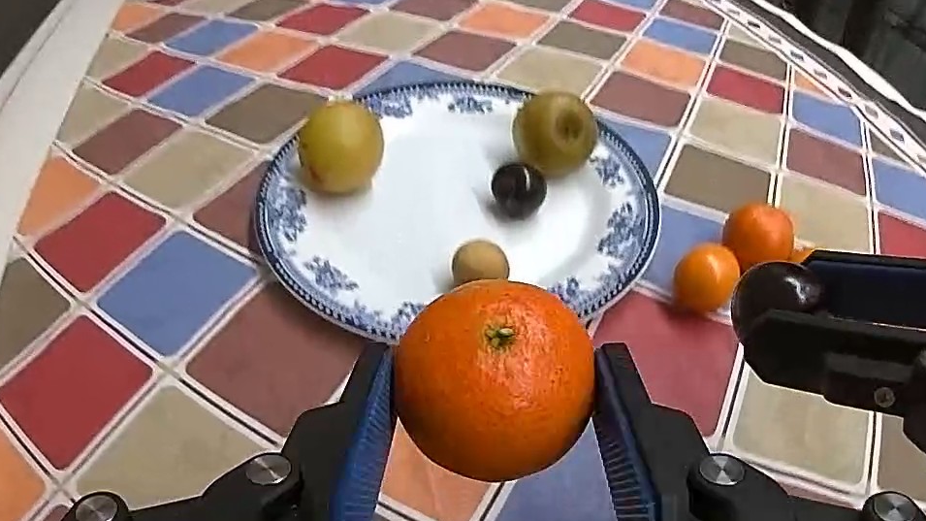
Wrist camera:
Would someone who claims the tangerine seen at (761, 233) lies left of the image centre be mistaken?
Yes
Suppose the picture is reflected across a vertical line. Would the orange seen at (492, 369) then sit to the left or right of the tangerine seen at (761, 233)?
Right
